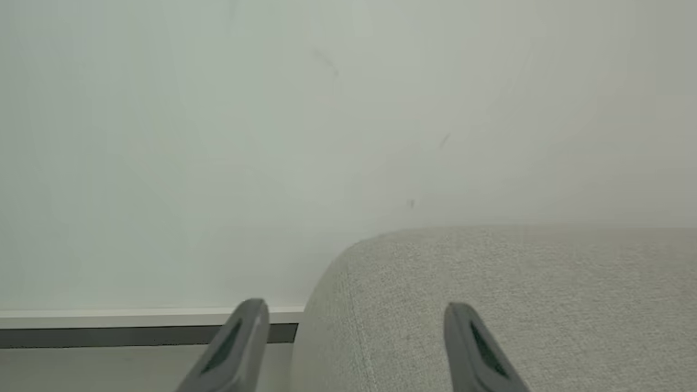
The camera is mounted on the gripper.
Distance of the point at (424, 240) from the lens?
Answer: 37.4 cm, roughly.
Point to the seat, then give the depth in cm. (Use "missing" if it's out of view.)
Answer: (647, 378), 21.7 cm
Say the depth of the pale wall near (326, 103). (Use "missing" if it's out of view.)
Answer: It's 58.3 cm away.
